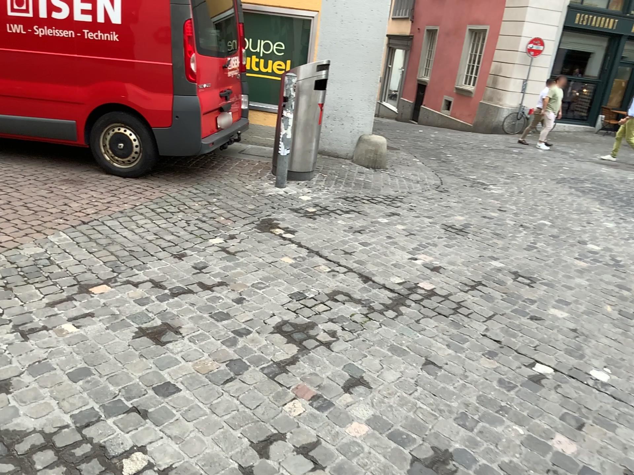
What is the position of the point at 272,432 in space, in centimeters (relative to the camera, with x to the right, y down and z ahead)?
(-15, 76, 205)

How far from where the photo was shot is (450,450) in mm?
2062

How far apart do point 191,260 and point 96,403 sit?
5.09ft

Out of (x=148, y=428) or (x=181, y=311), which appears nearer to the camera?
(x=148, y=428)

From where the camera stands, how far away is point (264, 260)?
3.71 meters

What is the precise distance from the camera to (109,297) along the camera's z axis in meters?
2.96

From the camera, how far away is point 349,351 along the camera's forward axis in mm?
2680

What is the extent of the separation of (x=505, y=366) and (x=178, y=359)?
163 cm

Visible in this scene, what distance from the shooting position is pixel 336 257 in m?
3.87

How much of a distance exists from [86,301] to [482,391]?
2.11 meters

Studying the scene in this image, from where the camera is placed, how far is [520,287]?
12.0ft

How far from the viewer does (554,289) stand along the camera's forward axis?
146 inches

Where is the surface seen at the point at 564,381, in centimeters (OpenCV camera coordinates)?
(125, 71, 261)

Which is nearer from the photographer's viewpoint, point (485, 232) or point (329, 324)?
point (329, 324)

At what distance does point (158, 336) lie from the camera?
2.62 metres

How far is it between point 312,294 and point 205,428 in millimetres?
1341

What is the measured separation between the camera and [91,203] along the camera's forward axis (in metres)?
4.43

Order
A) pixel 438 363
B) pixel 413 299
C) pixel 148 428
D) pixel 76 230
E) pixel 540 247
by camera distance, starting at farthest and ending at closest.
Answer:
pixel 540 247, pixel 76 230, pixel 413 299, pixel 438 363, pixel 148 428

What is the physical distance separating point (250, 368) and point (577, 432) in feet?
4.75

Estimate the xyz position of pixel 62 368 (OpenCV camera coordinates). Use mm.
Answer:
(-1095, 573, 2303)

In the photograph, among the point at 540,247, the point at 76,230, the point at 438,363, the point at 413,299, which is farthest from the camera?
the point at 540,247

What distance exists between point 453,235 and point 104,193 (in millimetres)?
3141

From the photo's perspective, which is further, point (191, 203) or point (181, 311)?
point (191, 203)
